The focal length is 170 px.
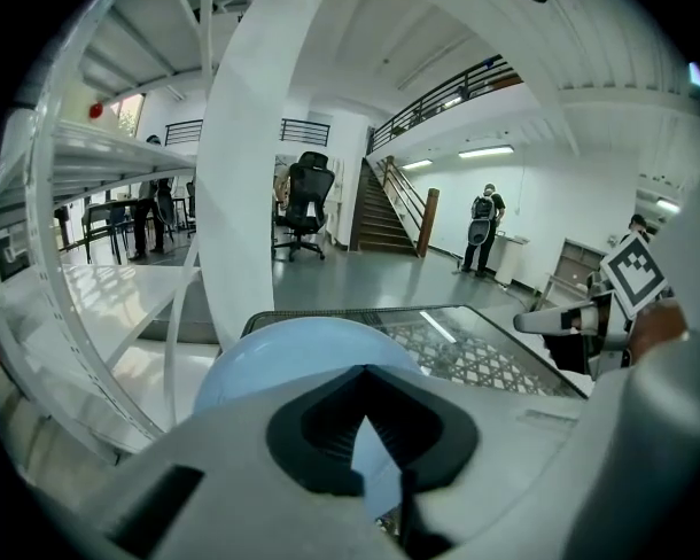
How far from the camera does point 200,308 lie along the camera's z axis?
0.751 metres

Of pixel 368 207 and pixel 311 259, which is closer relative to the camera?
pixel 311 259

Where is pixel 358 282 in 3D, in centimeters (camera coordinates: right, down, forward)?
(7.9, 2.6, 159.6)

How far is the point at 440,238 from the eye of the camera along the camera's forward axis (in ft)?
13.178

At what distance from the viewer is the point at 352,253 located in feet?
8.281

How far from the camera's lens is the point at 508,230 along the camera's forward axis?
240.1 cm

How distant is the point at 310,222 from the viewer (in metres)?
1.787

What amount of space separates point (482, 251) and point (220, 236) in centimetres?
320.9

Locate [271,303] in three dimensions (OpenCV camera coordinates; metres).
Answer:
(-0.388, 0.115, 0.817)

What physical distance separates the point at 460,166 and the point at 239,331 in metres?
4.846

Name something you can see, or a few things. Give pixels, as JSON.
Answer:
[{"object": "plate", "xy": [297, 349]}]

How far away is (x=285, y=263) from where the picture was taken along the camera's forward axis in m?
1.776

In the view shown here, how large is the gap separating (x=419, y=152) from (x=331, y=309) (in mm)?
4415

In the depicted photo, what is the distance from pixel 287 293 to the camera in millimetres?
1238

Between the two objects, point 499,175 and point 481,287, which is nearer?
point 481,287

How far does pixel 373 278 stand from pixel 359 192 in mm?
1393

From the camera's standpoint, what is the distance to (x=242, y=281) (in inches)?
21.99

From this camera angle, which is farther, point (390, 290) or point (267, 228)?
point (390, 290)
